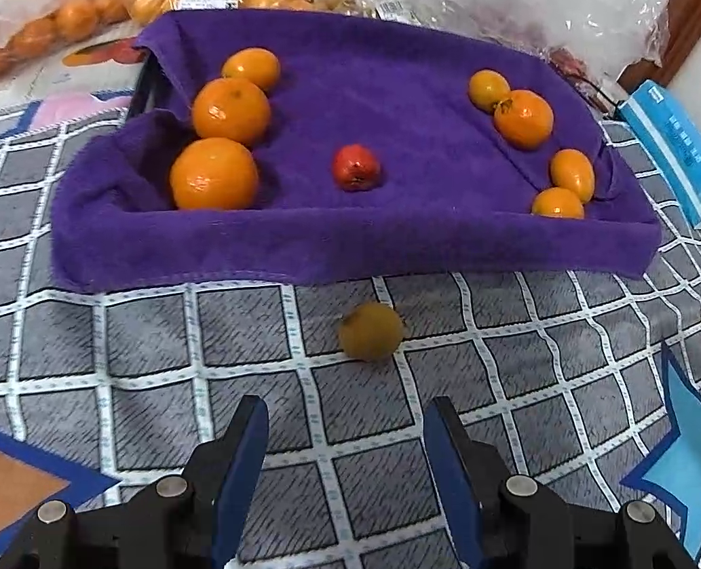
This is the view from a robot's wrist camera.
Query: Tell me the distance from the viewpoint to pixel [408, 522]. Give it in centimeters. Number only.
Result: 13.6
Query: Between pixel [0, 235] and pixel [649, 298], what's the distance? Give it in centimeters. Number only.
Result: 39.1
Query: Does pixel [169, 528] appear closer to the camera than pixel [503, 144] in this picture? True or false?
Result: true
